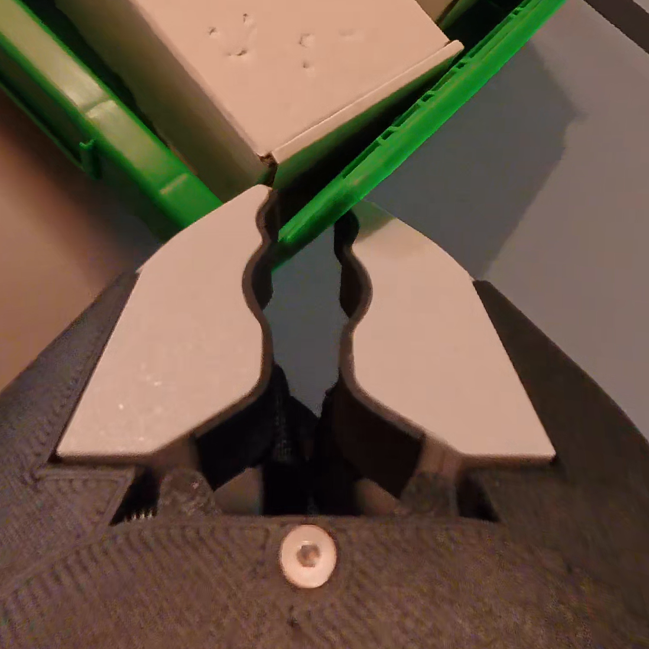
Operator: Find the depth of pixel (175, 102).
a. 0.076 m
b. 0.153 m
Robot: b
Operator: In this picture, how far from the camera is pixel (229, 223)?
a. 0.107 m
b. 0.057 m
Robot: a
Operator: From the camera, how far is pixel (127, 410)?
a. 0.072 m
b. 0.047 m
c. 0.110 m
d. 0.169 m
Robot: a
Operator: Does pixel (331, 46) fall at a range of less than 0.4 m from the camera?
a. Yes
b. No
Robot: a
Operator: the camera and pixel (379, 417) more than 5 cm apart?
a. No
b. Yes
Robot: b
